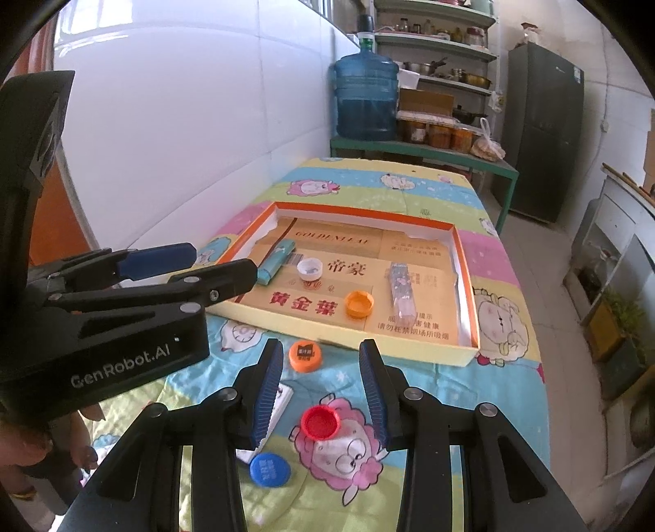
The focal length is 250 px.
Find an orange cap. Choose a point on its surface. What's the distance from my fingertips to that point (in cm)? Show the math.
Where the fingertips would meet: pixel (325, 349), depth: about 12.9 cm
Orange cap: pixel (306, 359), depth: about 21.9 cm
Forward = object depth - fingertip depth = 21.9 - 12.9 = 9.0 cm
Right of the fingertips: about -1.6 cm
Down from the fingertips: about 3.4 cm
Total distance = sqrt(forward^2 + right^2 + down^2) = sqrt(9.0^2 + (-1.6)^2 + 3.4^2) = 9.8 cm
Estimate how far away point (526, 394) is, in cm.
17.5
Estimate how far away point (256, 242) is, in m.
0.373
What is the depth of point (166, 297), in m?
0.081
